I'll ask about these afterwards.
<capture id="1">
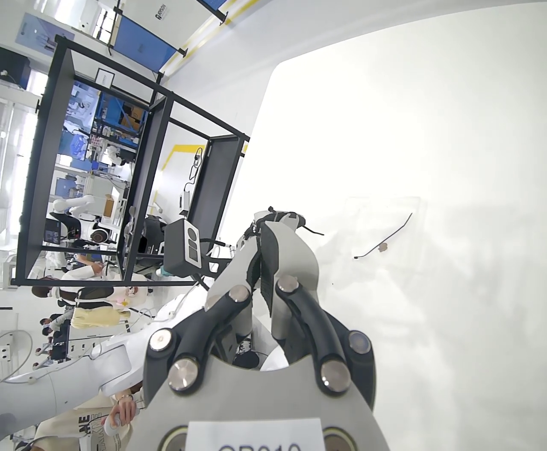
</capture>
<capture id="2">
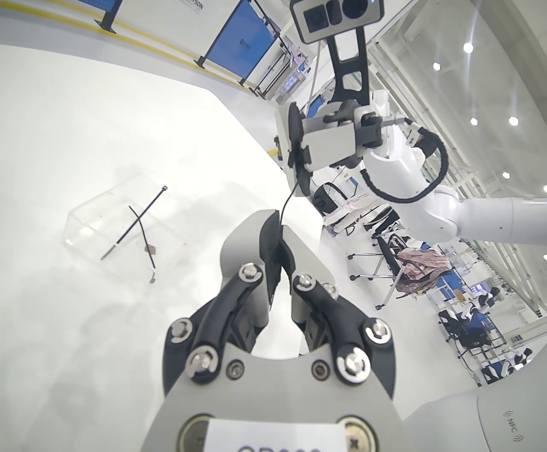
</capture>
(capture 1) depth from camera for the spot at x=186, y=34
About 3.31 metres from the camera.
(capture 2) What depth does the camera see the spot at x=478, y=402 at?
Maybe 0.26 metres.
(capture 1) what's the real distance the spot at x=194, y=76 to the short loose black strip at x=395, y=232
Roughly 3.88 metres.
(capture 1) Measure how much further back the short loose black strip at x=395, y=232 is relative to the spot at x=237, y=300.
Approximately 0.20 metres.
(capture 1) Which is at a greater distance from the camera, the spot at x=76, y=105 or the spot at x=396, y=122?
The spot at x=76, y=105 is farther.
